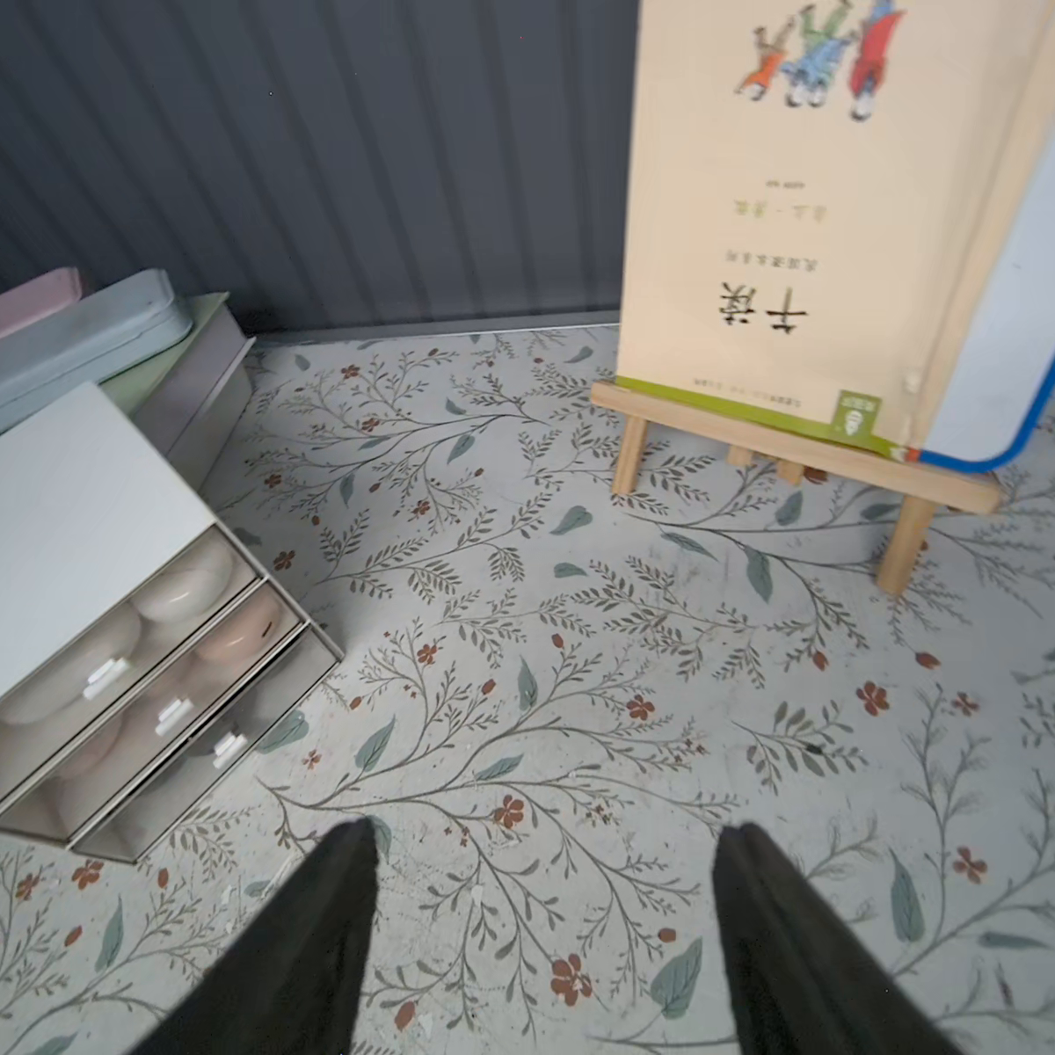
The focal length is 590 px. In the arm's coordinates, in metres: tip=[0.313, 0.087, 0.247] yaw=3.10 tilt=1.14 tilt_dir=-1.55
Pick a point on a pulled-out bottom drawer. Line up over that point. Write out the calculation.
Pulled-out bottom drawer: pixel (186, 785)
Going straight down, the gripper lands at: (623, 967)
Gap right in the image ≈ -0.253 m
Gap up in the image ≈ 0.083 m
Image right, in the arm's axes = (cos(yaw), sin(yaw)) = (cos(3.10), sin(3.10)) = (-0.999, 0.042)
Image up, in the arm's axes = (-sin(yaw), cos(yaw)) = (-0.042, -0.999)
Move = gap right · image right + gap up · image up = -0.253 · (-0.999, 0.042) + 0.083 · (-0.042, -0.999) = (0.249, -0.094) m
New position = tip + move = (0.313, 0.087) + (0.249, -0.094) = (0.562, -0.007) m
Distance to move = √(0.249² + (-0.094)²) = 0.266 m
Lined up already (within 0.02 m)? 0.266 ≥ 0.02, so no
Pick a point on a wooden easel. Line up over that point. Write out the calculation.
Wooden easel: pixel (931, 485)
Going straight down, the gripper lands at: (623, 967)
Gap right in the image ≈ 0.169 m
Gap up in the image ≈ 0.177 m
Image right, in the arm's axes = (cos(yaw), sin(yaw)) = (cos(3.10), sin(3.10)) = (-0.999, 0.042)
Image up, in the arm's axes = (-sin(yaw), cos(yaw)) = (-0.042, -0.999)
Move = gap right · image right + gap up · image up = 0.169 · (-0.999, 0.042) + 0.177 · (-0.042, -0.999) = (-0.176, -0.170) m
New position = tip + move = (0.313, 0.087) + (-0.176, -0.170) = (0.137, -0.083) m
Distance to move = √((-0.176)² + (-0.170)²) = 0.245 m
Lined up already (within 0.02 m)? 0.245 ≥ 0.02, so no
